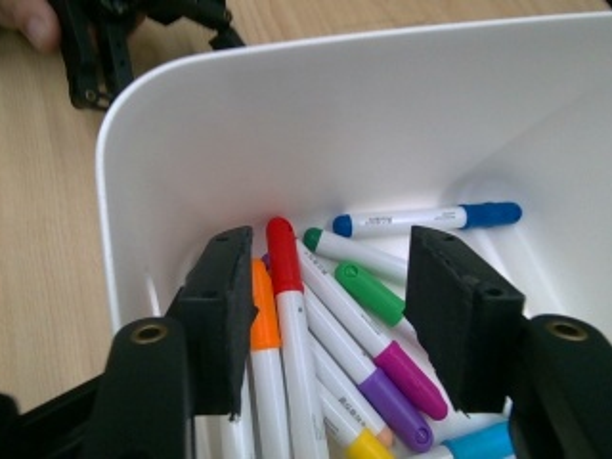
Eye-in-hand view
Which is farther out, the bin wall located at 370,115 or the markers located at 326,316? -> the markers
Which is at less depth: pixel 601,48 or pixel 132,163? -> pixel 132,163
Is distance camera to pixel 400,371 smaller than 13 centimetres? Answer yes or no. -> no
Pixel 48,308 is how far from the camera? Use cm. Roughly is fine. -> 23 centimetres
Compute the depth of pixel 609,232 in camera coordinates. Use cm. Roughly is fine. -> 24 centimetres
